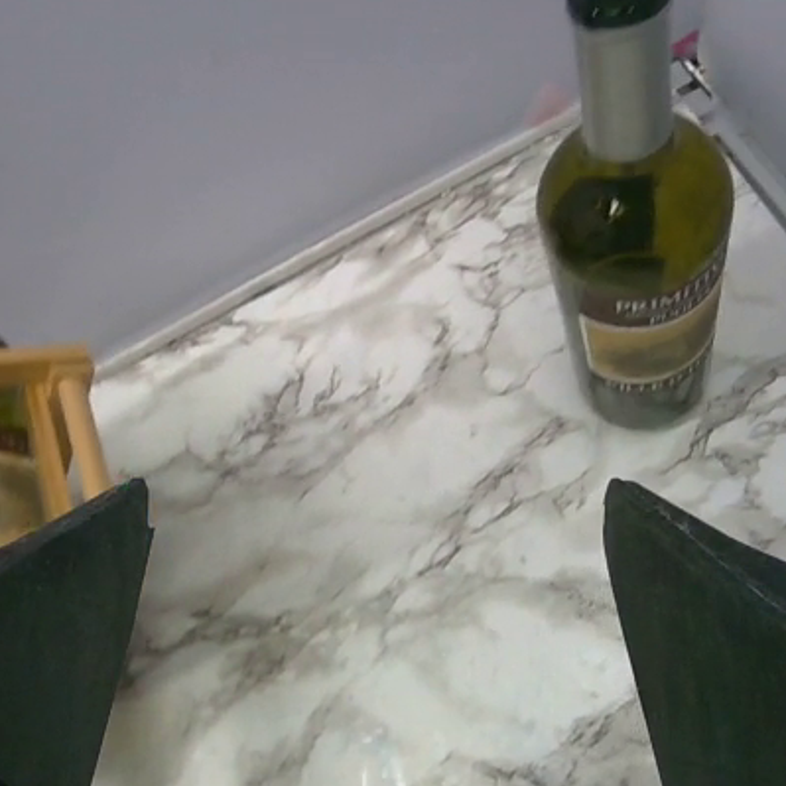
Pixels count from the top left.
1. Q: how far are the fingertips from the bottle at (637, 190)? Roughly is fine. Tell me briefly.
About 7in straight-line.
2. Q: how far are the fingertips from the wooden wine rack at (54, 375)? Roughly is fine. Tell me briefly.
About 11in straight-line.
